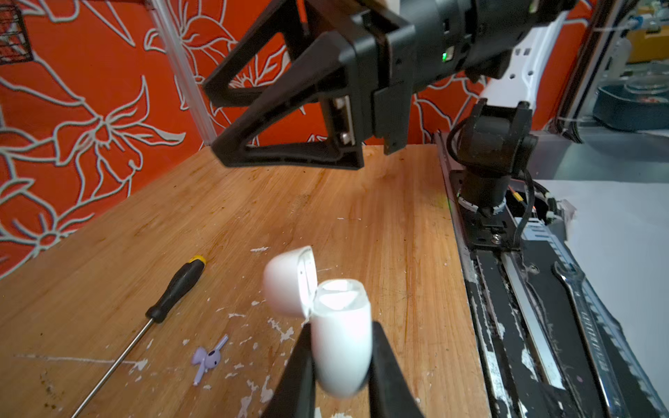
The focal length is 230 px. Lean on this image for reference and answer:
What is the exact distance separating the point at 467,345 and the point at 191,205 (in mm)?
531

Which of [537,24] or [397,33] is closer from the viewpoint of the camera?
[397,33]

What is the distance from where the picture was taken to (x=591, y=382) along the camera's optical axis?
199mm

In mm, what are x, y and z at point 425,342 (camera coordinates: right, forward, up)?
(87, 239, -135)

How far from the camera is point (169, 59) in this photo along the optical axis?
0.68 m

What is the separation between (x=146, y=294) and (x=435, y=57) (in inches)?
16.81

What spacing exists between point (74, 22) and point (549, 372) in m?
0.93

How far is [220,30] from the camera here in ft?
2.09

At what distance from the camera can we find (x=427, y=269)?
0.31 metres

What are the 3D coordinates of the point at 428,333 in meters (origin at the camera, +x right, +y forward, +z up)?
(0.093, 0.246, -0.130)

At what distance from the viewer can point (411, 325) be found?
254mm

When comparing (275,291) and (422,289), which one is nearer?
(275,291)

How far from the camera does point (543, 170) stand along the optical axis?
0.46 meters

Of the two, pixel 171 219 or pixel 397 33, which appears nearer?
pixel 397 33

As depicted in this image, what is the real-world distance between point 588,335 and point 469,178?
209mm

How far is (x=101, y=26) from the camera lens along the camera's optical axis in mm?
524

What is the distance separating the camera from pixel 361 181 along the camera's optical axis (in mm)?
495
